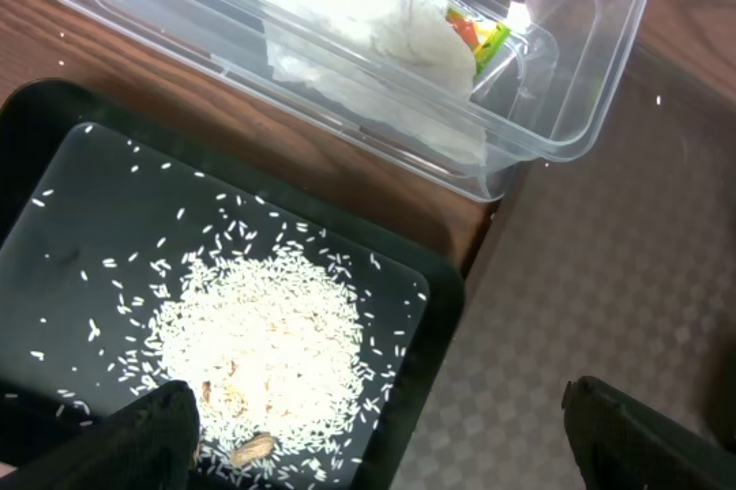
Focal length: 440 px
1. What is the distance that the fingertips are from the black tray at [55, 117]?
0.269 metres
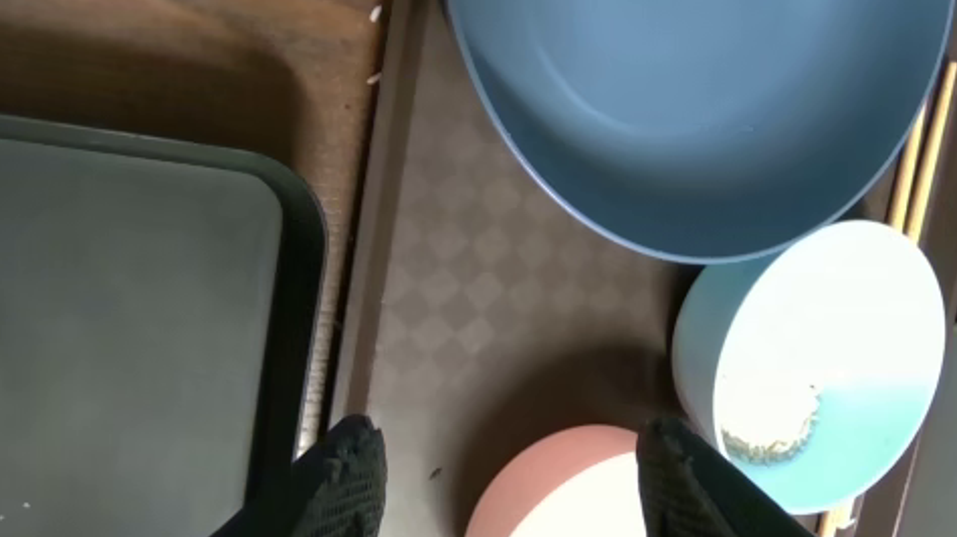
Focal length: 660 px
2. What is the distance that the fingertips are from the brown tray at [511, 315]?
0.157 metres
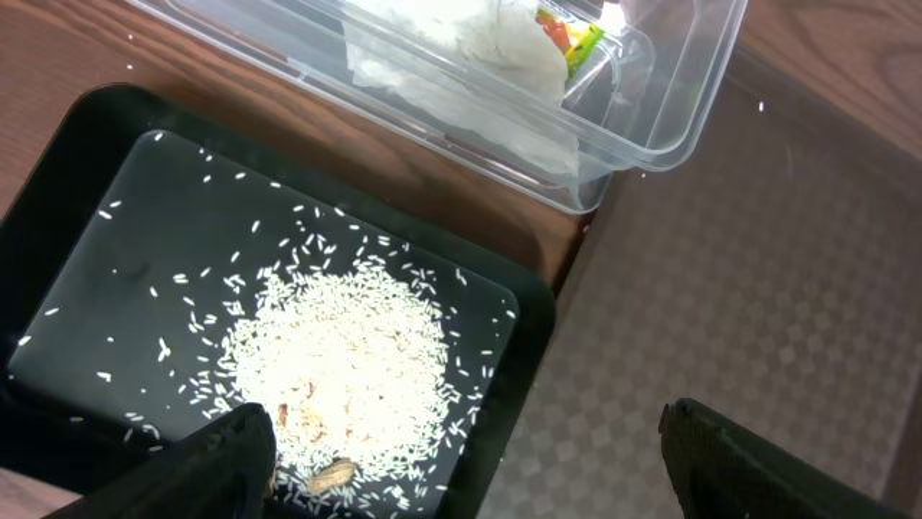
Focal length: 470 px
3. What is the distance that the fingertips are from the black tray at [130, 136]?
0.274 metres
